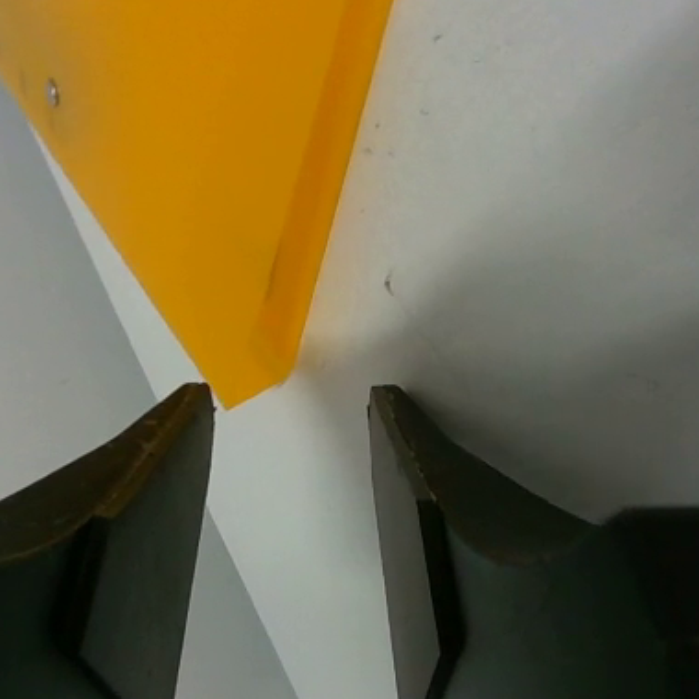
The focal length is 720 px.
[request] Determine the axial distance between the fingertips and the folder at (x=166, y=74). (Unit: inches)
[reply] 2.9 in in the pointing direction.
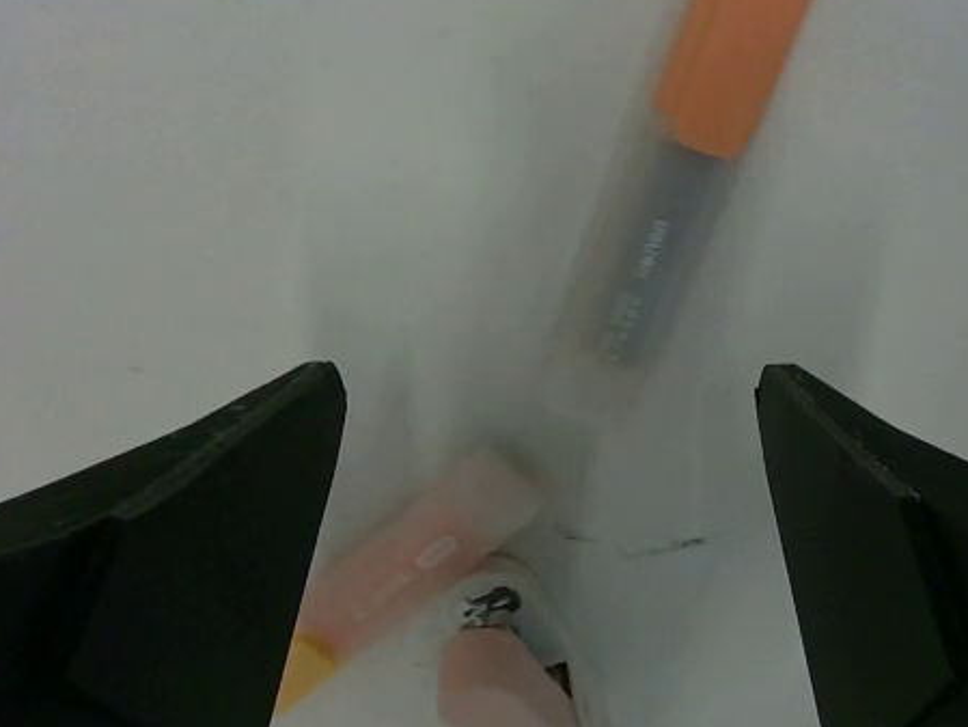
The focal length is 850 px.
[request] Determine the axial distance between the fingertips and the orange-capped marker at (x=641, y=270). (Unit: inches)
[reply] 1.5 in in the pointing direction.
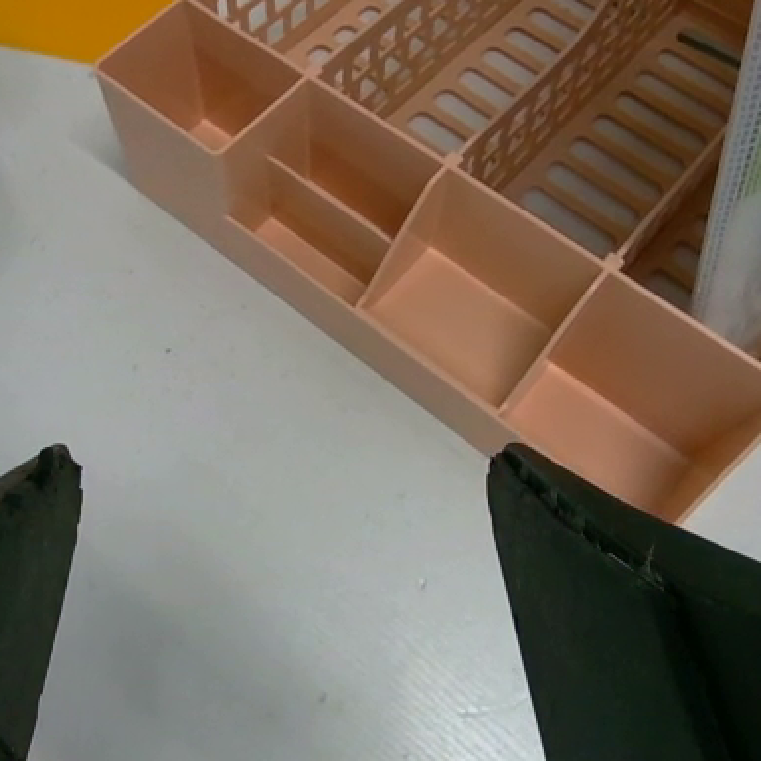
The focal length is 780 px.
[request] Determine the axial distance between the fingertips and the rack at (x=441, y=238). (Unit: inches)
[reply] 7.9 in in the pointing direction.
